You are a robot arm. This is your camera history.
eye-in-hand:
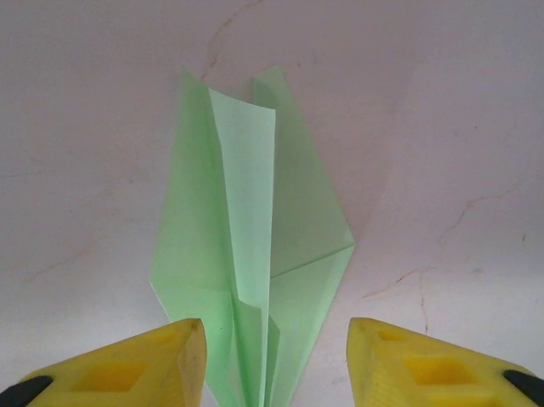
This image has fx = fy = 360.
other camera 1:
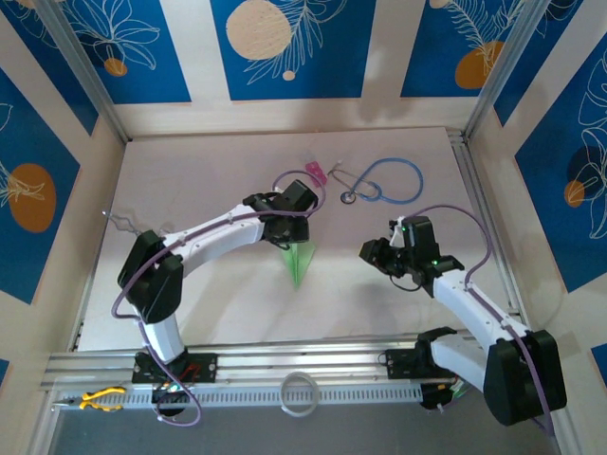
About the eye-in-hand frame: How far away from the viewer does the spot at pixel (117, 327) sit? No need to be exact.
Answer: 183 mm.
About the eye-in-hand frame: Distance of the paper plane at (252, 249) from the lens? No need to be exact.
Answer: 189 mm.
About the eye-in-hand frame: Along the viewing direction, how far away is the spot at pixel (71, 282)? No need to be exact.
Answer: 178 mm.
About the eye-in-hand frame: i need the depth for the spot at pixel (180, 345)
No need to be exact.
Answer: 75 mm.
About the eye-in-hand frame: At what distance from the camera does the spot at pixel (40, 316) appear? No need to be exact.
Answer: 176 mm.
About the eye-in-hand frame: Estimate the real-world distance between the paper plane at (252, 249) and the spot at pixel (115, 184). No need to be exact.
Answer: 75 mm.
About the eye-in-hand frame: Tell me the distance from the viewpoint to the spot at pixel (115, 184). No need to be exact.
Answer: 178 mm.
